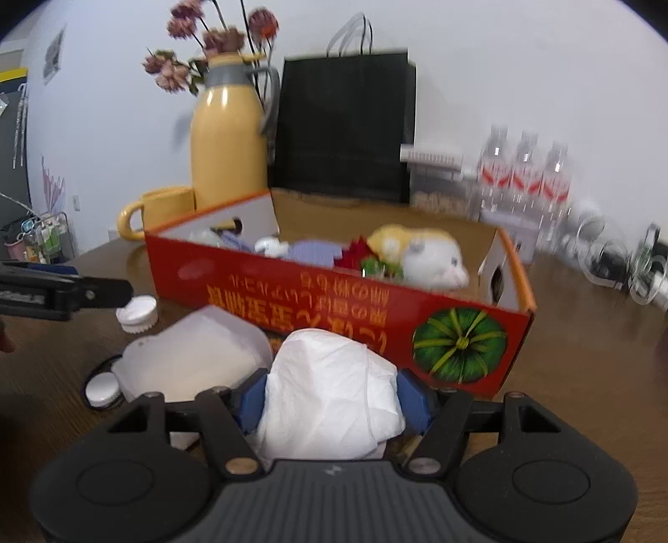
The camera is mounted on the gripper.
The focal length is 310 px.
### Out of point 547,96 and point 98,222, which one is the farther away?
Point 98,222

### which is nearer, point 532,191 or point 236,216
Point 236,216

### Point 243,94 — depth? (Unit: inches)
Approximately 16 in

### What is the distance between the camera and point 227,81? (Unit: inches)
Approximately 16 in

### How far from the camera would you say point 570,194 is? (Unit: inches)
Approximately 18 in

